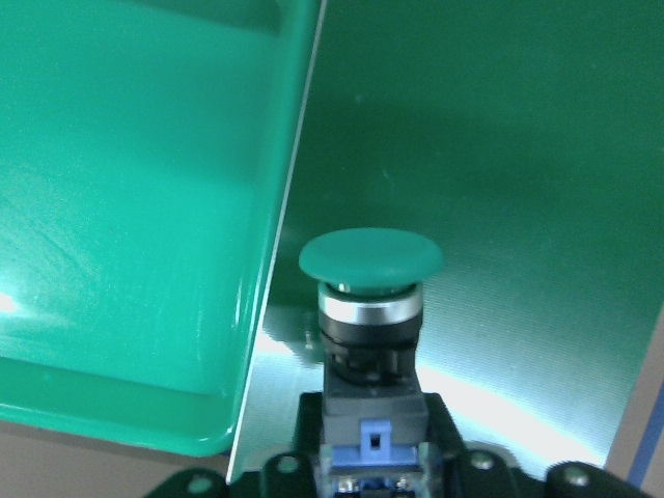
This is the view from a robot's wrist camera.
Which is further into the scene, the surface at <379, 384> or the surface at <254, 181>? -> surface at <254, 181>
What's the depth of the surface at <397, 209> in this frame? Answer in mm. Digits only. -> 177
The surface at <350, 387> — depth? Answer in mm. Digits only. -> 137
